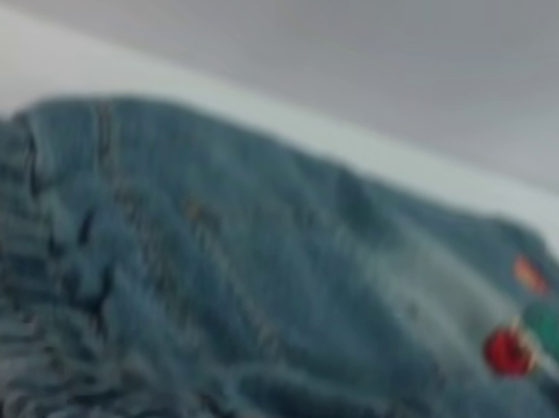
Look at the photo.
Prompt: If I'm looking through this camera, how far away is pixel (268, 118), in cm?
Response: 57.3

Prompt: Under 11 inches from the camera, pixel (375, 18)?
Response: no

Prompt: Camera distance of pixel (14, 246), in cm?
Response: 33.2

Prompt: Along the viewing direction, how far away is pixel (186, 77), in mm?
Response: 537

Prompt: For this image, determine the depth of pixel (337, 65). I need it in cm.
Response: 58.6

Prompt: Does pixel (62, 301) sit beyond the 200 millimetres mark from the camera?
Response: yes

